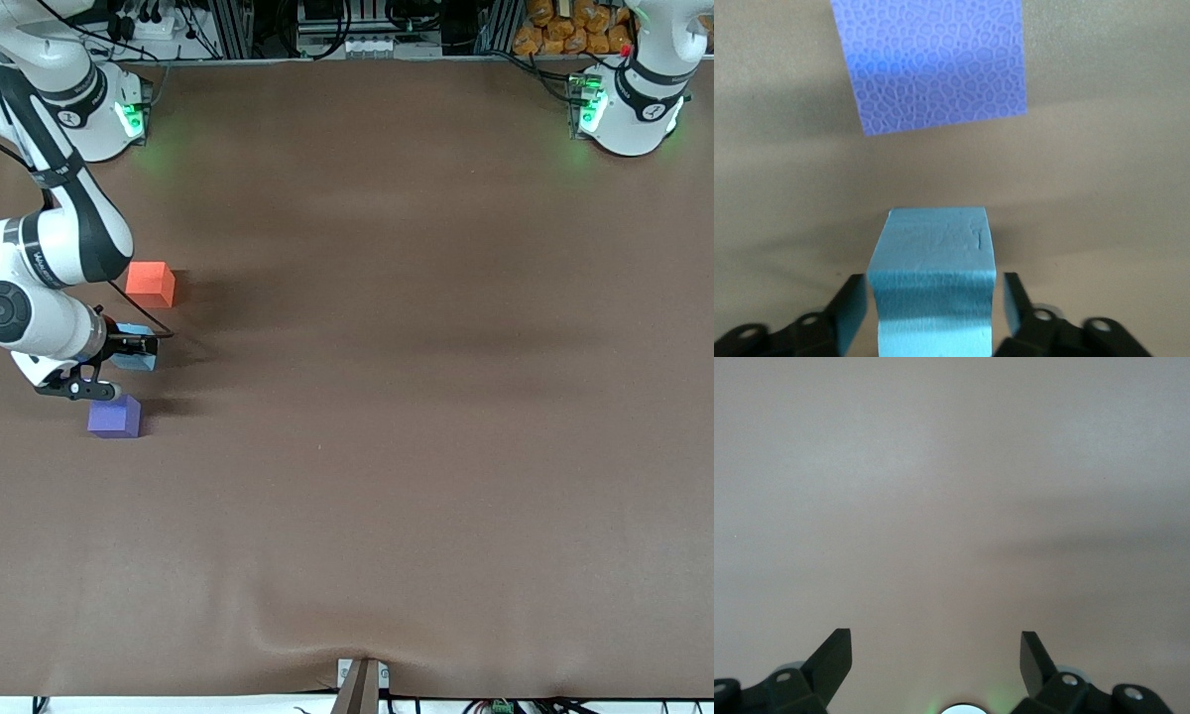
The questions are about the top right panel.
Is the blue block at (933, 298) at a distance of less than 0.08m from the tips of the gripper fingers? yes
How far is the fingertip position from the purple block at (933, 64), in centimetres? 11.9cm
